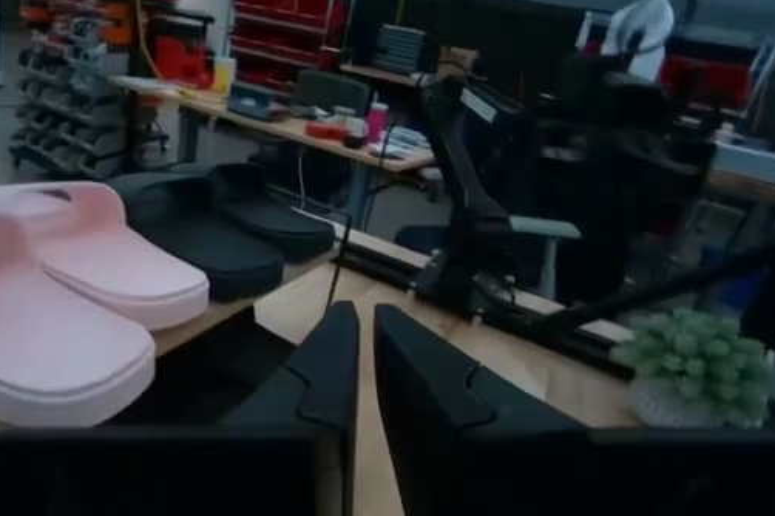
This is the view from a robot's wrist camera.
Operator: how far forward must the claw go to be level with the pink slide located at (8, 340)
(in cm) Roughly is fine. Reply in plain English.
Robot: The along-axis distance from the fingertips to the pink slide located at (8, 340) works out to 13 centimeters.
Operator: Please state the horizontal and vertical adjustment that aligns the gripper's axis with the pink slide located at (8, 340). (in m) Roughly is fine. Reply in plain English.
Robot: Aligning the claw with the pink slide located at (8, 340) in the gripper's frame takes 0.17 meters to the left and 0.08 meters down.
